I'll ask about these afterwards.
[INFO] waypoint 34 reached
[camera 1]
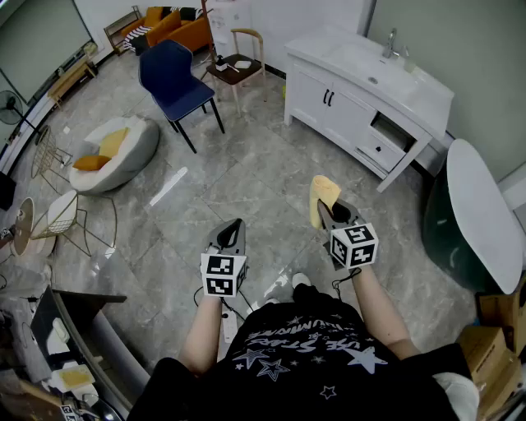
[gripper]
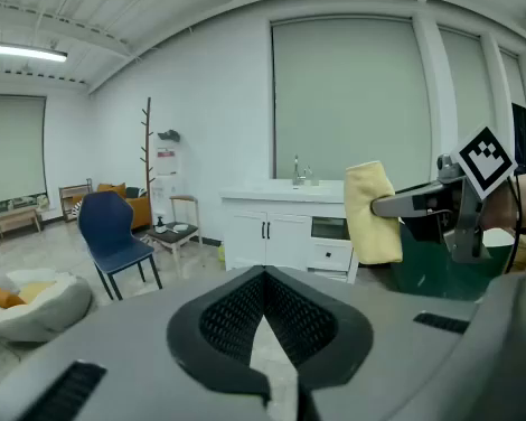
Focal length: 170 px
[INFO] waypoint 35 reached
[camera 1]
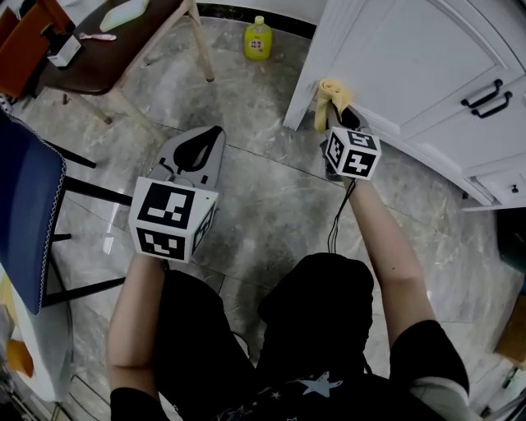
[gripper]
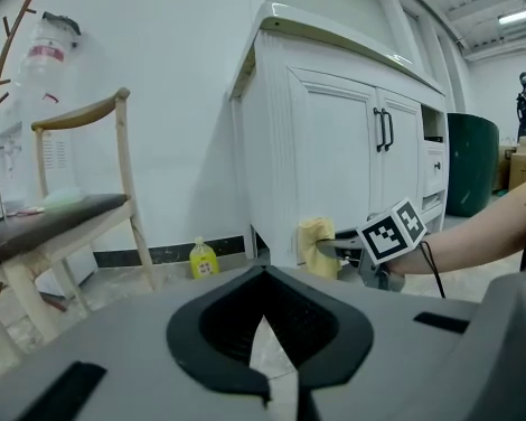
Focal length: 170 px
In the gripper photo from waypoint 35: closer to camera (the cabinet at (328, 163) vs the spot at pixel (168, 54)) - The cabinet at (328, 163)
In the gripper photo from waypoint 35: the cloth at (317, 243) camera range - 36 cm
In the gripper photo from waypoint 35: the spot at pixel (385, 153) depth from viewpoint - 42 cm
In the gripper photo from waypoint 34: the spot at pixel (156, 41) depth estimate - 140 cm
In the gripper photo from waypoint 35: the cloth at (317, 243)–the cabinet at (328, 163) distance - 18 cm
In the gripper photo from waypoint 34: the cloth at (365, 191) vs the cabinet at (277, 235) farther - The cabinet
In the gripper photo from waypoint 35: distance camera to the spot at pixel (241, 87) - 52 cm
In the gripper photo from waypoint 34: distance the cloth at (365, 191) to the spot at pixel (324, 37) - 201 cm
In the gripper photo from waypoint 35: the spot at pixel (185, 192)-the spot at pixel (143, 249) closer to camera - The spot at pixel (143, 249)
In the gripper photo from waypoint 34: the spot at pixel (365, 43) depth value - 103 cm
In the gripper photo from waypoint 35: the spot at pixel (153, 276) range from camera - 43 cm
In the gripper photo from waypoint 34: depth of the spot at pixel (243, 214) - 122 cm
